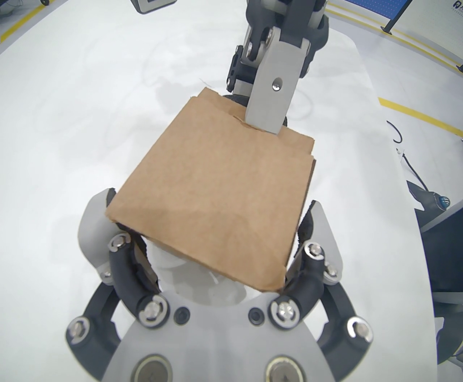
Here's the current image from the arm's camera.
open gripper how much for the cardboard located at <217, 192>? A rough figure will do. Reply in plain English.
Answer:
It measures about 3 inches.
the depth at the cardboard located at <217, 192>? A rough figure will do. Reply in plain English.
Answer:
3 inches, roughly.
